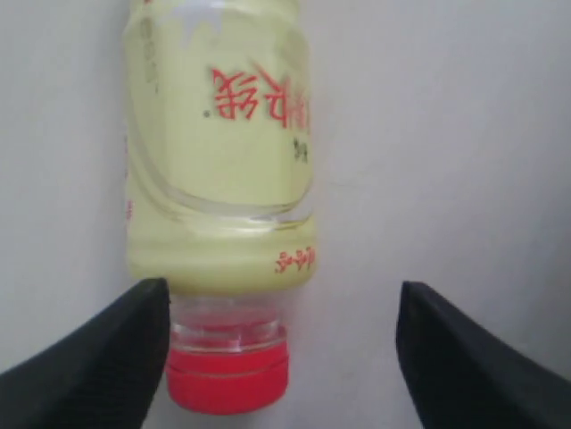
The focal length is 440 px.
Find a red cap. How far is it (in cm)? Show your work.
Pixel: (209, 383)
Edge pixels: (169, 384), (287, 375)
Size in pixels = sqrt((287 - 169)^2 + (384 - 375)^2) = 118 px
True size: about 3.6 cm
Depth = focal length * true size / size in pixels = 440 * 3.6 / 118 = 13.4 cm
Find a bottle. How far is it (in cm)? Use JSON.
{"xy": [220, 223], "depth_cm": 12.1}
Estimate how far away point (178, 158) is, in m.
0.12
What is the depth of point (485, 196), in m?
0.16
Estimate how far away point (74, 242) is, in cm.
19.5
